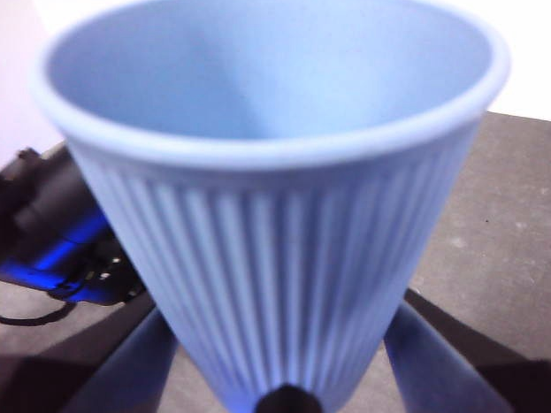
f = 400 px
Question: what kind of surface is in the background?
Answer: Plain grey, slightly speckled surface

Question: How far is the blue cup at (x=275, y=199) from where the picture was taken? [inches] Round it.
Answer: 2 in from the camera.

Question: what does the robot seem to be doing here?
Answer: Grasping or holding a cup

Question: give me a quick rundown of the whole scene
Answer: A light blue cup with vertical ribs fills most of the view, with dark gripper fingers at the bottom on either side of it. Behind it is a plain grey surface with a bright white area along the top. At the left is a dark device-like object with a blue sheen and a thin black cable.

Question: How far are the spot at (x=318, y=35) and the spot at (x=490, y=276) from each other? [inches] Round it.
Answer: roughly 18 in

